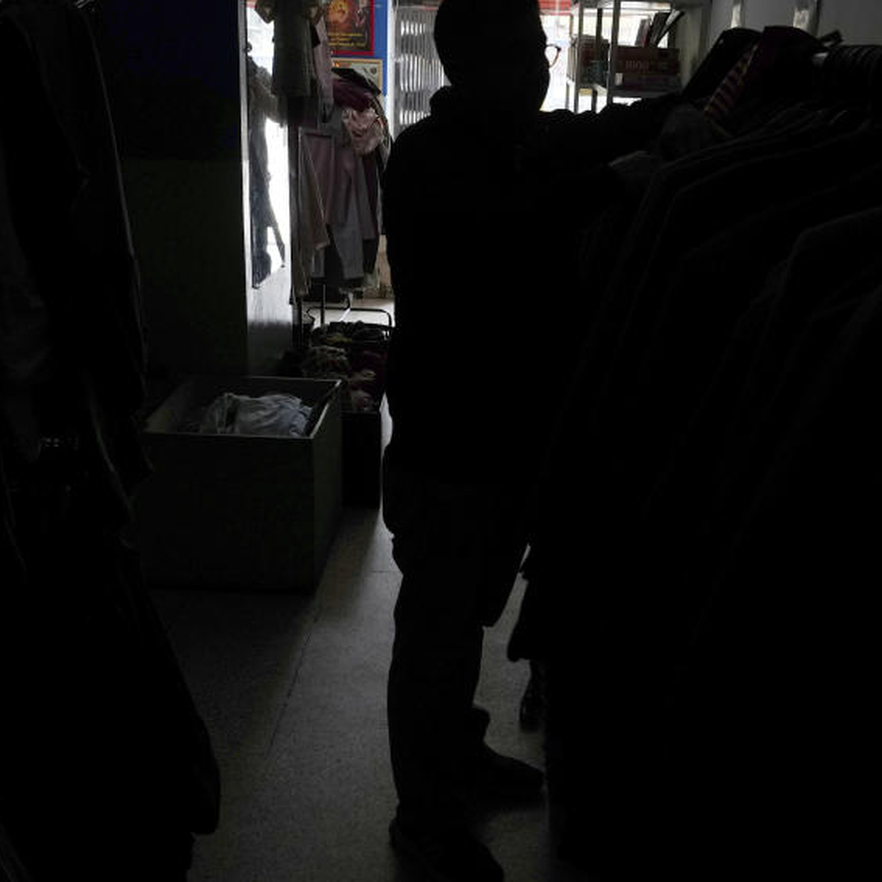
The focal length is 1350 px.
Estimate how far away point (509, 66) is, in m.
2.41
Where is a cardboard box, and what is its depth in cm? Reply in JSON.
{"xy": [240, 493], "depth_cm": 353.2}
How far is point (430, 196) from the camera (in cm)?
236.4
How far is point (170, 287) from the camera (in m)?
3.79
